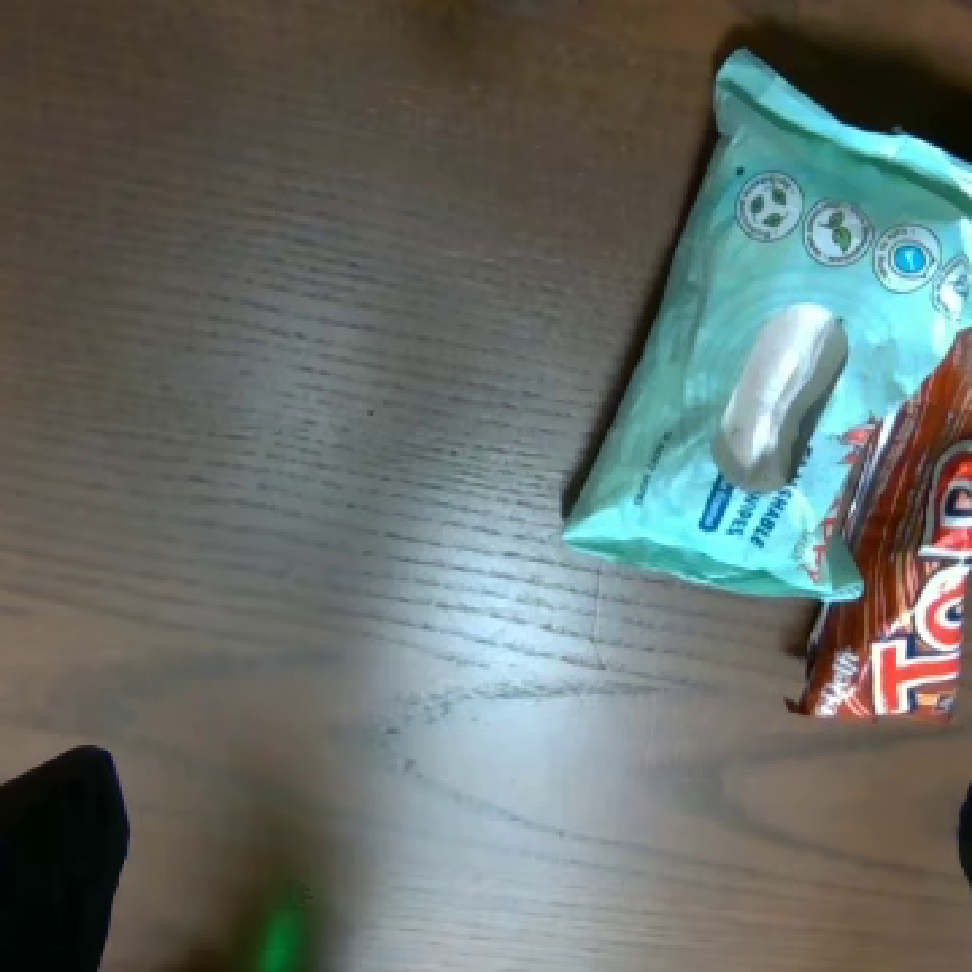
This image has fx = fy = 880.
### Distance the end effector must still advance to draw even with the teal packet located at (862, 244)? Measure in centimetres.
11.2

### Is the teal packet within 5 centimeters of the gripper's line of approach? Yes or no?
no

